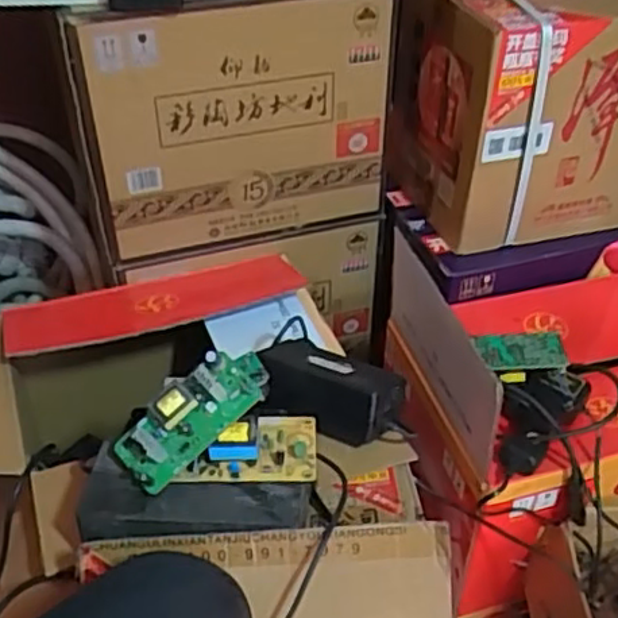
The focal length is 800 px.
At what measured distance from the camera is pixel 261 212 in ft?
3.537

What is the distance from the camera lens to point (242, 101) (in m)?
0.973

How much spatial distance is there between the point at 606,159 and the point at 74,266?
809 millimetres

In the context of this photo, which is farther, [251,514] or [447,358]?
[447,358]

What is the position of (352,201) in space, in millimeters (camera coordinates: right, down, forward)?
(61, -146, 1110)

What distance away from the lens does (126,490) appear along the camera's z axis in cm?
68.7

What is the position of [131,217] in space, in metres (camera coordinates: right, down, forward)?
(-0.221, -0.112, 1.010)

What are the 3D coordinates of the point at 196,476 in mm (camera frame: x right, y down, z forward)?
(-98, 146, 688)

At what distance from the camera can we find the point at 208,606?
52.8cm

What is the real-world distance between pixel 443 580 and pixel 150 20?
642mm

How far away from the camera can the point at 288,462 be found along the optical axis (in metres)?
0.698

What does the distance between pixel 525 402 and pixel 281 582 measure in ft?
1.078

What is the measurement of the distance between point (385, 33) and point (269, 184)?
23.3 centimetres

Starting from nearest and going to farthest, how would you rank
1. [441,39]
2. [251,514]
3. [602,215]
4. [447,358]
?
[251,514]
[447,358]
[441,39]
[602,215]

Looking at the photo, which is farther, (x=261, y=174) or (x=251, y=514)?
(x=261, y=174)

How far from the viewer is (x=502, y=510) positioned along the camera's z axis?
2.728ft

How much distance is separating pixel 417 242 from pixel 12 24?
650 millimetres

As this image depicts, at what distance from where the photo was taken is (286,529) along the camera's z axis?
2.128ft

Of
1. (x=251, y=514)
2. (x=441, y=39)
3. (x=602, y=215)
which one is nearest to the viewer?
(x=251, y=514)

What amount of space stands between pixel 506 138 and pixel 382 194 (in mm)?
222

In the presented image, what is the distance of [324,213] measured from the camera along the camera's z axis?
1108 mm

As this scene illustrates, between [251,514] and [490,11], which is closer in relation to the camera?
[251,514]

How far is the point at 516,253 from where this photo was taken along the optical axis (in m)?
1.049
